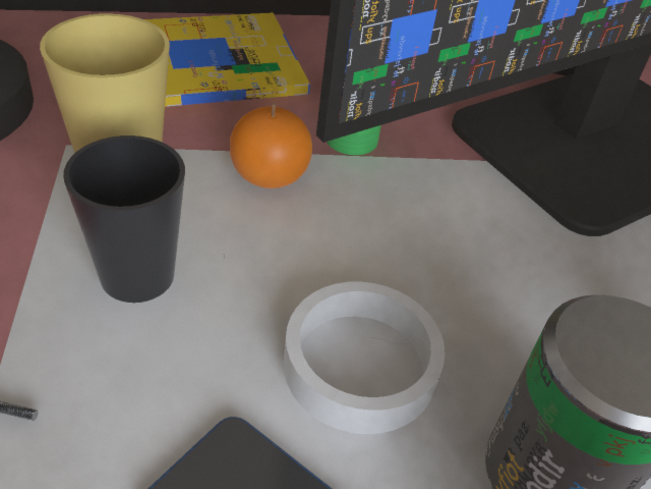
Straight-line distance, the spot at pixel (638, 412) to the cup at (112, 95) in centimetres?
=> 34.1 cm.
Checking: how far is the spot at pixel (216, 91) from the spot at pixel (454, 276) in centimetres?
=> 26.0 cm.
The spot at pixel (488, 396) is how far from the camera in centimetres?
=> 42.6 cm.
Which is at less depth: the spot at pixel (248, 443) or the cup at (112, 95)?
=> The spot at pixel (248, 443).
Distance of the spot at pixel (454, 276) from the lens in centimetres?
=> 49.4 cm.
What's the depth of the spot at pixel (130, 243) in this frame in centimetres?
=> 40.5 cm.
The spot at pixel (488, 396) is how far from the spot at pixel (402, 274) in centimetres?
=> 10.4 cm.
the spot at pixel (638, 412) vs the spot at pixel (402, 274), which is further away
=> The spot at pixel (402, 274).
